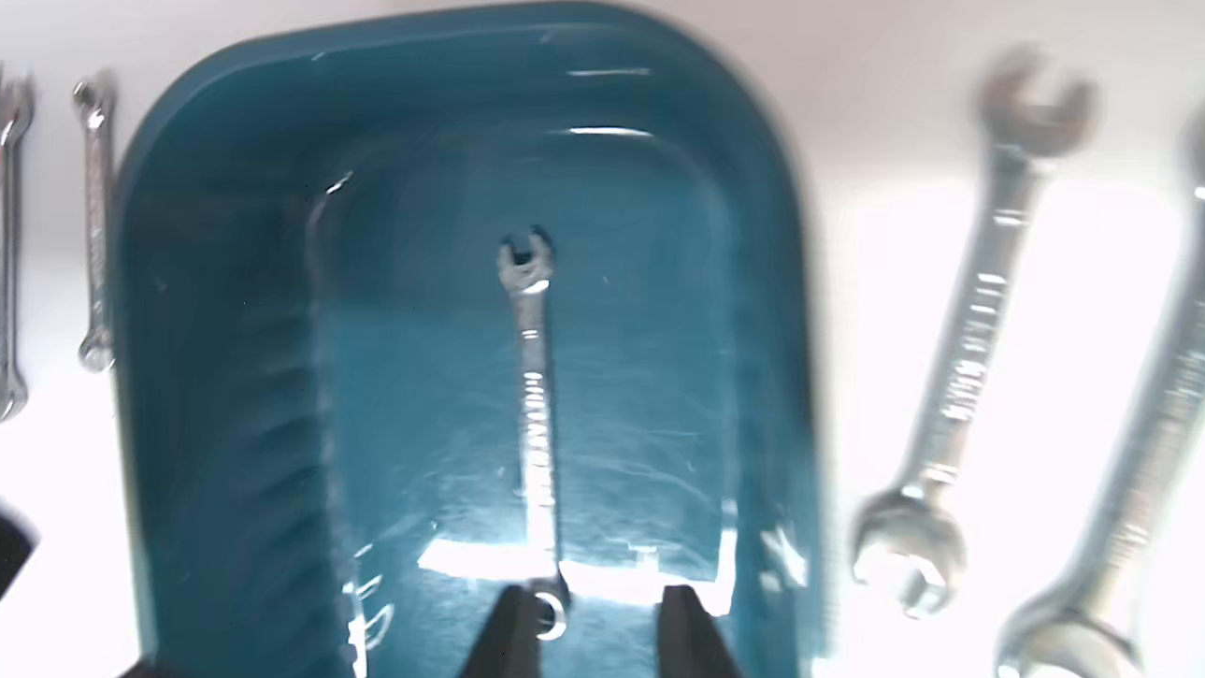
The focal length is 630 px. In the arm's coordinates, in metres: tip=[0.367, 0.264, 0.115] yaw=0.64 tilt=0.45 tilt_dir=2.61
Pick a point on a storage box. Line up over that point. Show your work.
Storage box: pixel (197, 282)
Going straight down, the gripper lands at: (650, 416)
Gap right in the image ~ -0.120 m
Gap up in the image ~ 0.040 m
Image right, in the arm's axes = (cos(yaw), sin(yaw)) = (cos(0.64), sin(0.64)) = (0.802, 0.597)
Image up, in the arm's axes = (-sin(yaw), cos(yaw)) = (-0.597, 0.802)
Move = gap right * image right + gap up * image up = -0.120 * (0.802, 0.597) + 0.040 * (-0.597, 0.802) = (-0.120, -0.040) m
New position = tip + move = (0.367, 0.264) + (-0.120, -0.040) = (0.247, 0.224) m
Length of the move = sqrt((-0.120)**2 + (-0.040)**2) = 0.126 m
Lined up to begin with (within 0.02 m)? 0.126 >= 0.02, so no
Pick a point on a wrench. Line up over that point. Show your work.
Wrench: pixel (538, 418)
Going straight down, the gripper lands at: (650, 416)
Gap right in the image ~ -0.035 m
Gap up in the image ~ -0.002 m
Image right, in the arm's axes = (cos(yaw), sin(yaw)) = (cos(0.64), sin(0.64)) = (0.802, 0.597)
Image up, in the arm's axes = (-sin(yaw), cos(yaw)) = (-0.597, 0.802)
Move = gap right * image right + gap up * image up = -0.035 * (0.802, 0.597) + (-0.002) * (-0.597, 0.802) = (-0.027, -0.022) m
New position = tip + move = (0.367, 0.264) + (-0.027, -0.022) = (0.340, 0.242) m
Length of the move = sqrt((-0.027)**2 + (-0.022)**2) = 0.035 m
Lined up to begin with (within 0.02 m)? 0.035 >= 0.02, so no
